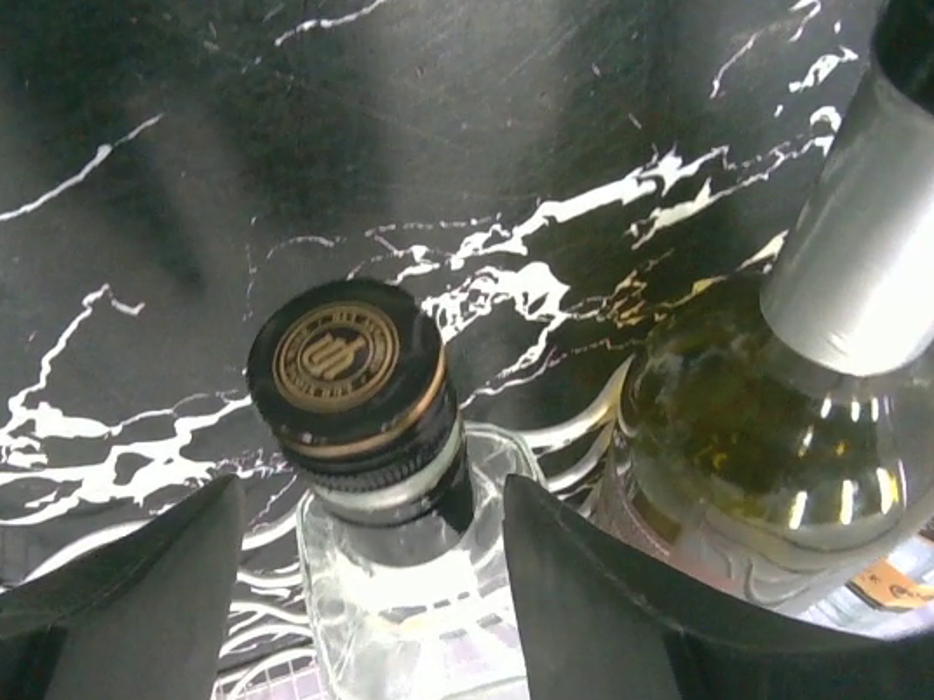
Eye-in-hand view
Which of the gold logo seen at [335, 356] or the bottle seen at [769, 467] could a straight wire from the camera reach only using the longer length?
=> The bottle.
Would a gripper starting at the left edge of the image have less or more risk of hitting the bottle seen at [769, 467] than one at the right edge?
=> Less.
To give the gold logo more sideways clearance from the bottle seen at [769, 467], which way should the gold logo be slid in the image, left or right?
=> Left.
